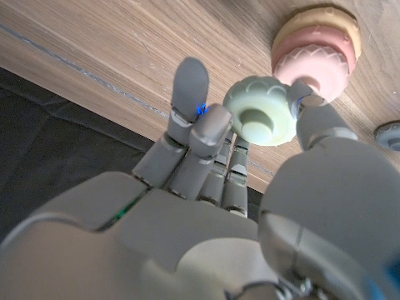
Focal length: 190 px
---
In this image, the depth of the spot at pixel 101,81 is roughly 18.4 inches.
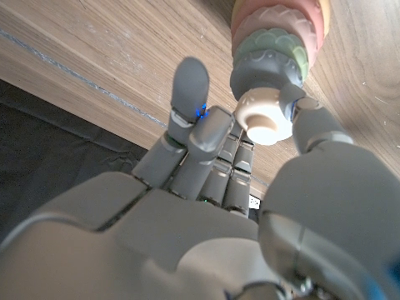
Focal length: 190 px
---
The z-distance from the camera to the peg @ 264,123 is 4.9 inches.
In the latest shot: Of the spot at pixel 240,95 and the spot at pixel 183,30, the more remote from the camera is the spot at pixel 183,30.
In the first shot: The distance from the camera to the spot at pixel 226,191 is 5.0 inches.
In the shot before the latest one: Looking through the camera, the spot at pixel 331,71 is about 6.4 inches away.
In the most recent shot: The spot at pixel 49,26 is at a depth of 12.3 inches.
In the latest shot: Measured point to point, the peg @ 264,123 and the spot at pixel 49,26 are 14.0 inches apart.
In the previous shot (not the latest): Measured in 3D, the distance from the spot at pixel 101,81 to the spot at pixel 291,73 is 17.0 inches.
